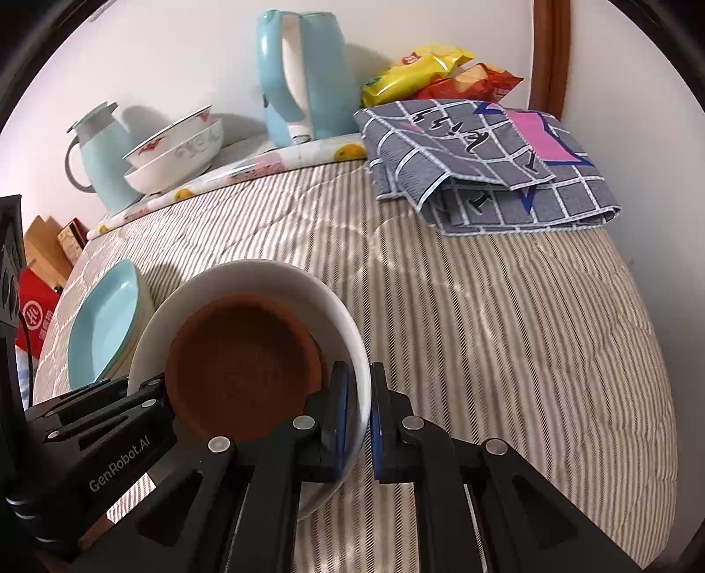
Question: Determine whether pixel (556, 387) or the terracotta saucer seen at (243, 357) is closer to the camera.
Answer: The terracotta saucer seen at (243, 357).

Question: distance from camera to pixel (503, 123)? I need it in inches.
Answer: 8.7 inches.

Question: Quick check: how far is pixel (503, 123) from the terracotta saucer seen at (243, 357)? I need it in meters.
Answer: 0.325 meters.

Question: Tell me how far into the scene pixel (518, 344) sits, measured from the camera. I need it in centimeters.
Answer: 16.2 centimeters.

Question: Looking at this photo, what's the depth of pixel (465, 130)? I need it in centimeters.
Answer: 23.3 centimeters.

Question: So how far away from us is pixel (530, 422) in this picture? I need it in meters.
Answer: 0.133 meters.

